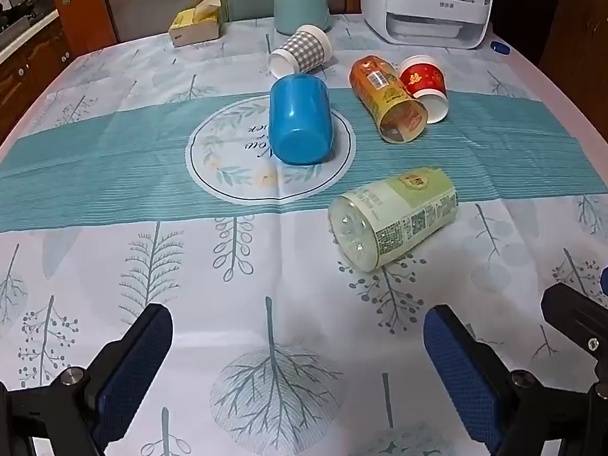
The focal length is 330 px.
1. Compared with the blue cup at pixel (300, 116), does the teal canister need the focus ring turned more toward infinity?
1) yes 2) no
1) yes
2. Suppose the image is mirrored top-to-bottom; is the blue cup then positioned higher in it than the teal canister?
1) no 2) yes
2) yes
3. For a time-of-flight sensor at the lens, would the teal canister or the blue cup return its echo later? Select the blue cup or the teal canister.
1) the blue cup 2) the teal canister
2) the teal canister
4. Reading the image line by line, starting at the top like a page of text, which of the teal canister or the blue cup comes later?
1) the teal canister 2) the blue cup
2) the blue cup
